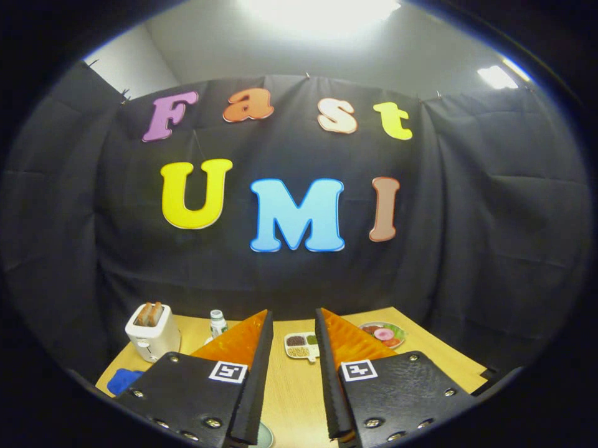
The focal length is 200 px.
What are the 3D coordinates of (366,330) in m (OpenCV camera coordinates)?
(0.272, 0.481, 0.678)

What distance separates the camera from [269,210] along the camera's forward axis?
2.414 ft

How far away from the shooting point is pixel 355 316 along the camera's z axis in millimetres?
840

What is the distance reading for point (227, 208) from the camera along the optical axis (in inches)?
27.63

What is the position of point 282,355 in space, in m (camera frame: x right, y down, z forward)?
(-0.053, 0.490, 0.532)

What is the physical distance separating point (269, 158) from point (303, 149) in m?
0.14

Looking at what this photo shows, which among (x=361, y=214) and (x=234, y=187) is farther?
(x=361, y=214)

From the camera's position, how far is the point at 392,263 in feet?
2.88

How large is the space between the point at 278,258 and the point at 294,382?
50.9cm

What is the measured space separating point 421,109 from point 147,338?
1.64 meters

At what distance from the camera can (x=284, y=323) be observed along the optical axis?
77.1cm

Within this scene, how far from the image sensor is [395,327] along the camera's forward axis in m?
0.67

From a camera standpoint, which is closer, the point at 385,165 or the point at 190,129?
the point at 190,129

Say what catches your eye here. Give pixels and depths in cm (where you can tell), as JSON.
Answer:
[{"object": "little bottle", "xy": [217, 322], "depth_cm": 47.4}, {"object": "small divided tray", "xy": [301, 345], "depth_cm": 58.3}, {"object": "toaster", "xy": [152, 333], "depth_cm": 33.9}, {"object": "plate", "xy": [385, 333], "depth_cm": 63.2}, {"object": "wooden desk", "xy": [291, 386]}]

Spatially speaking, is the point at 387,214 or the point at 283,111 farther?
the point at 387,214

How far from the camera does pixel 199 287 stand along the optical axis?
2.276 ft

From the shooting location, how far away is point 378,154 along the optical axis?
81.8 cm

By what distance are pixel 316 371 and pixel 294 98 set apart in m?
1.15
